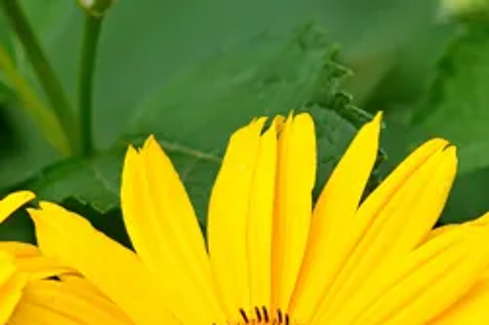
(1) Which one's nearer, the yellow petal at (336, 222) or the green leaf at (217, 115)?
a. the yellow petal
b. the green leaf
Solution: a
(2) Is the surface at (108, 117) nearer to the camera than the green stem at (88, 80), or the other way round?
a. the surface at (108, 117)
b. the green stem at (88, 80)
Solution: b
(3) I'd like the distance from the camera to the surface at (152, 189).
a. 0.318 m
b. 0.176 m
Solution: a
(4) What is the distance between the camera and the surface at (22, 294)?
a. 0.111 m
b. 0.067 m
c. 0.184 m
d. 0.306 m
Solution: d
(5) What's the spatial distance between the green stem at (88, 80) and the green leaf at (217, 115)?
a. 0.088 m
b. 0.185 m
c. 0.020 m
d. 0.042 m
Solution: c
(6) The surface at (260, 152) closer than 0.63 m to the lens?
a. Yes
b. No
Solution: a
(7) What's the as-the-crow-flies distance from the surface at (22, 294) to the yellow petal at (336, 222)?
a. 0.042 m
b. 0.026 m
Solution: a
